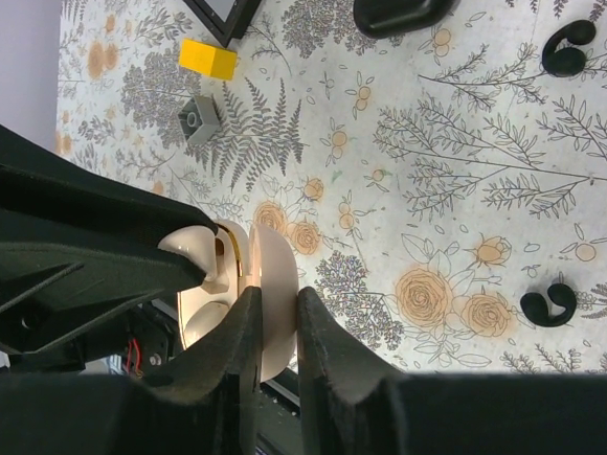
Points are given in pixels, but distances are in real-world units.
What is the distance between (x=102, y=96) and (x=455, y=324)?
503mm

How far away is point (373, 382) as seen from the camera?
0.072 metres

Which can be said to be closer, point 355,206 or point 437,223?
point 437,223

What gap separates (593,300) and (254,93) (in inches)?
11.38

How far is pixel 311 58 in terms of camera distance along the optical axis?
0.349 meters

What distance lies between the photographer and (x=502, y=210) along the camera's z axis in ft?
0.878

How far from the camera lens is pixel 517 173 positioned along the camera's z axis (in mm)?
261

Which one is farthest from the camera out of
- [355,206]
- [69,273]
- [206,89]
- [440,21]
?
[206,89]

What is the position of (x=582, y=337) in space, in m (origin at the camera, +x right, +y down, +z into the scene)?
(0.149, 0.059, 0.245)

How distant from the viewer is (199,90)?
43.8 centimetres

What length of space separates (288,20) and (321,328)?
319 millimetres

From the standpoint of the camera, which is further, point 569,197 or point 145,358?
point 145,358

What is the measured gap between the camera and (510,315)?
0.880ft

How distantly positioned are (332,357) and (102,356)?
1.650 ft

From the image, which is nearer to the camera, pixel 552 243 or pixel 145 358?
pixel 552 243

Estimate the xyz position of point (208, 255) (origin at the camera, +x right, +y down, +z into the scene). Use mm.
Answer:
(-30, 9, 139)

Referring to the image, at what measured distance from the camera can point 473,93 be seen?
27.4cm

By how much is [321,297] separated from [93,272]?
9.43 inches

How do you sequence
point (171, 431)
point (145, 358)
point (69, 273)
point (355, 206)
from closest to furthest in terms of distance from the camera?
point (171, 431) → point (69, 273) → point (355, 206) → point (145, 358)

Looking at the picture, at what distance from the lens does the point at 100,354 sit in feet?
1.668

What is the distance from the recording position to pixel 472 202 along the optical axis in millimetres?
279

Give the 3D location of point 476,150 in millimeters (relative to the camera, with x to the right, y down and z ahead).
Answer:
(103, -46, 275)

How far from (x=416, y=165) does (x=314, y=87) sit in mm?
105
